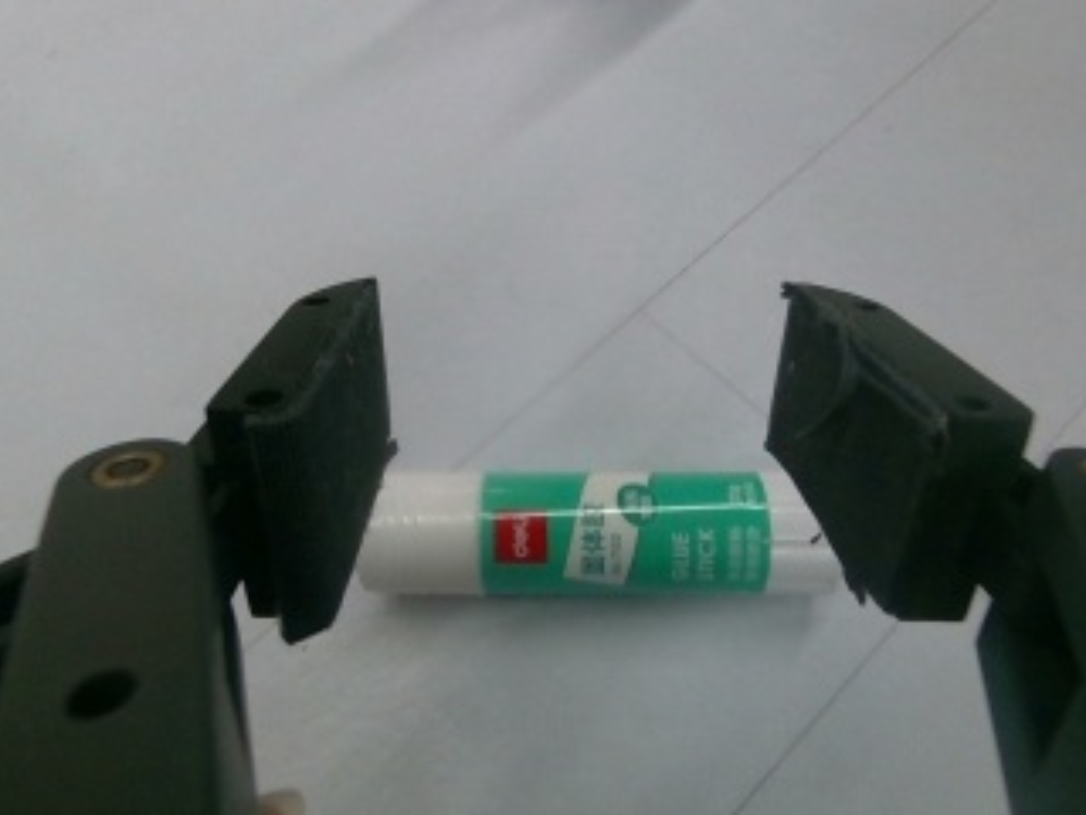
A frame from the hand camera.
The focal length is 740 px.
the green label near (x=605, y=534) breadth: 24 mm.
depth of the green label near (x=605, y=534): 144 mm.
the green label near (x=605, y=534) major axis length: 56 mm.
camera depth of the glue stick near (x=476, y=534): 146 mm.
